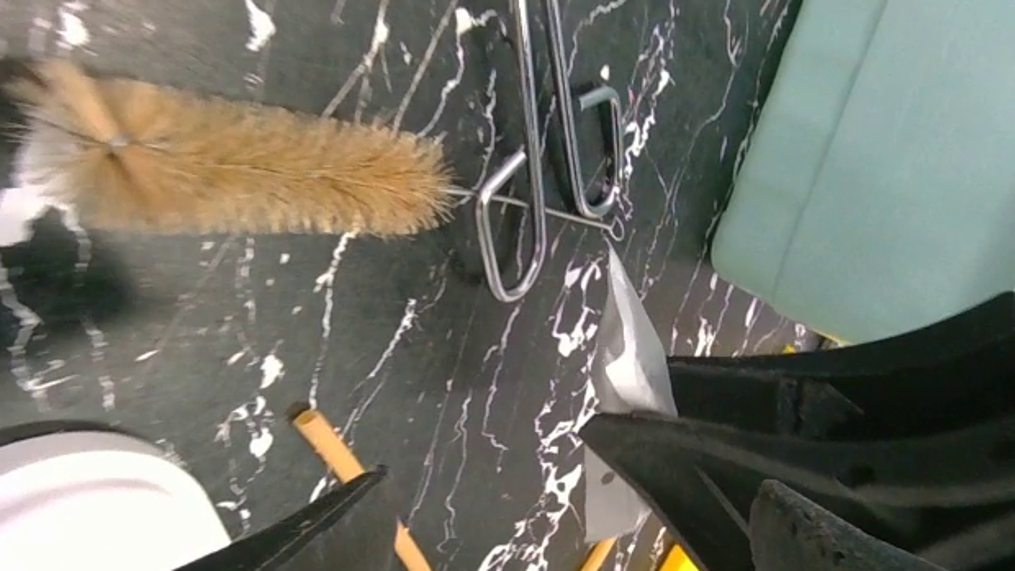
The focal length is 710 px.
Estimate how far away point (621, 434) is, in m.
0.204
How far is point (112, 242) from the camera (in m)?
0.144
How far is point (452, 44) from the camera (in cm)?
18.7
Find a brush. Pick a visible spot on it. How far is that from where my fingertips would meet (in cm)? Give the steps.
Where the fingertips would meet: pixel (567, 477), depth ≈ 14.9 cm
Brush: pixel (169, 161), depth ≈ 12.2 cm
Ahead = object depth - fingertip depth = 12.2 - 14.9 = -2.7 cm
Right of the fingertips ≈ -6.9 cm
Down from the fingertips ≈ -5.8 cm
Distance = √(ahead² + right² + down²) = √((-2.7)² + (-6.9)² + (-5.8)²) = 9.4 cm
